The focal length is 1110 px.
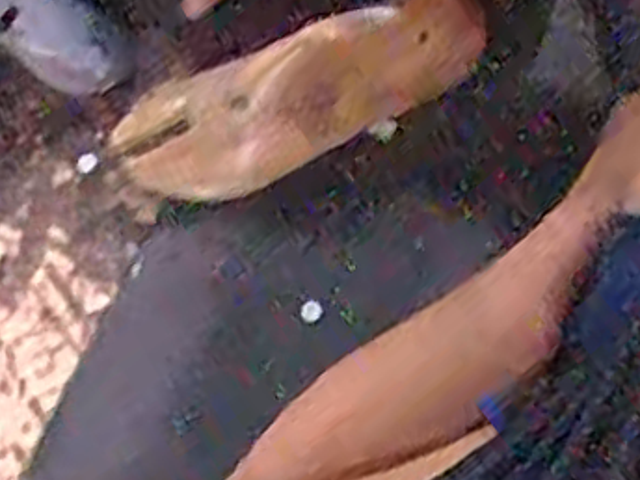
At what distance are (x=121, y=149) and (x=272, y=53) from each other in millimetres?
125

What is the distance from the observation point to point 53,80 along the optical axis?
71.5 centimetres

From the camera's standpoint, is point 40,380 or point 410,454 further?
point 40,380

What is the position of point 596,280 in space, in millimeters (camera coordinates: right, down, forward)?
(135, 20, 545)

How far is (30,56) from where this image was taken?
715 millimetres

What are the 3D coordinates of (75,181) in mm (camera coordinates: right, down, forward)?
(-160, -38, 718)

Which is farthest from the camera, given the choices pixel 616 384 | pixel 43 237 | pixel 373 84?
pixel 43 237

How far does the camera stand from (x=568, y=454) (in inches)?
20.07

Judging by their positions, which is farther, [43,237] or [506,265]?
[43,237]

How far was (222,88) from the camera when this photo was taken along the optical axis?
2.179 feet

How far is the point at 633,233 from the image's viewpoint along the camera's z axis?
54.7 cm

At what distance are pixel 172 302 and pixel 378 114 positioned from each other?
17.3 centimetres

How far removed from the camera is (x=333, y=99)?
0.646 meters

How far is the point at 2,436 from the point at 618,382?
378mm

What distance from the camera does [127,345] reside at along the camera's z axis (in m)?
0.689

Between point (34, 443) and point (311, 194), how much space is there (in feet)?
0.751

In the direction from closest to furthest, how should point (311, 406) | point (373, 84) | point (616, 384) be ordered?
point (616, 384) → point (311, 406) → point (373, 84)

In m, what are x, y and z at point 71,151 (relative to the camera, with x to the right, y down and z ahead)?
(-0.162, -0.058, 0.718)

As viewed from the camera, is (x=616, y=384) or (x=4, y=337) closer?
(x=616, y=384)

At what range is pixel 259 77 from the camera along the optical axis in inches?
25.53

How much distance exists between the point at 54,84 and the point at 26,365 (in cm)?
18.2

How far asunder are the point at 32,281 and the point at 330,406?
0.239m

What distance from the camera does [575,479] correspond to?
506 millimetres
